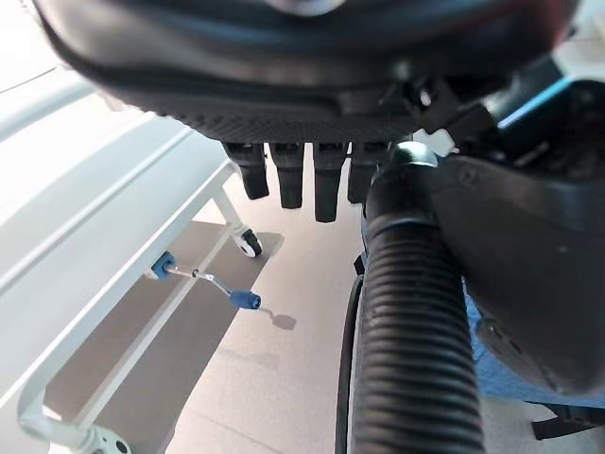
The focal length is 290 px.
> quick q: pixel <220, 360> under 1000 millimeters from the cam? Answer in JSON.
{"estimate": true}
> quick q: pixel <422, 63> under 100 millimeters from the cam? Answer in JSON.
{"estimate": true}
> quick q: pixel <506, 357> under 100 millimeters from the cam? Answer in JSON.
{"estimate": true}
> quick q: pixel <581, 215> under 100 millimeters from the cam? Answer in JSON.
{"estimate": true}
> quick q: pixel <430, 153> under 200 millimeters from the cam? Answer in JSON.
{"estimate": true}
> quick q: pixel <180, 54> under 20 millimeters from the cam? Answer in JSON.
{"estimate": false}
